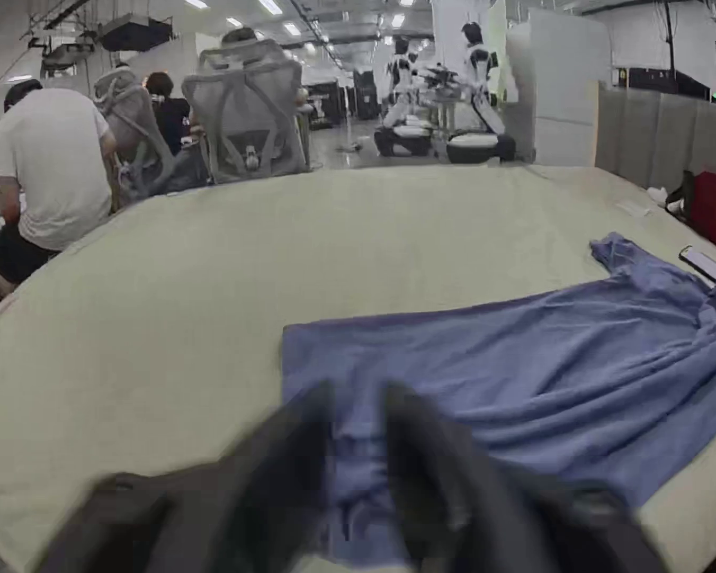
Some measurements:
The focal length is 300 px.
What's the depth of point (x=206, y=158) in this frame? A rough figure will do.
132 cm

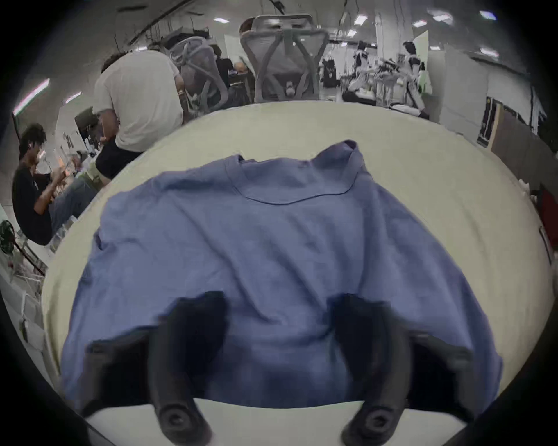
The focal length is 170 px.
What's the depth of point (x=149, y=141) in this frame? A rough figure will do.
61 cm

